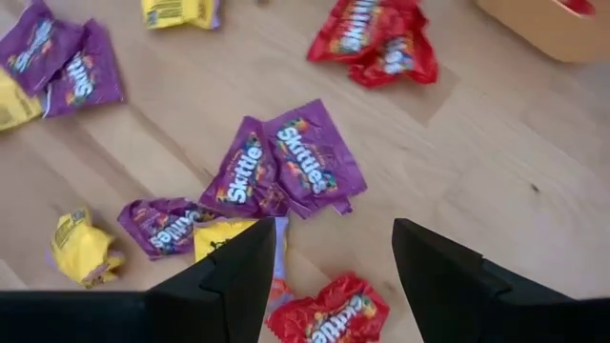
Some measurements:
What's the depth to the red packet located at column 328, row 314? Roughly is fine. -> 23 cm
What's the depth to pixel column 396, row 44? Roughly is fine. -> 23 cm
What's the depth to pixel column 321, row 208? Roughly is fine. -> 24 cm
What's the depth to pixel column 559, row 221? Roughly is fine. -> 22 cm
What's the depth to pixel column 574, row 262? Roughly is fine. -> 22 cm
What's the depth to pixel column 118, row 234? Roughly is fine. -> 27 cm
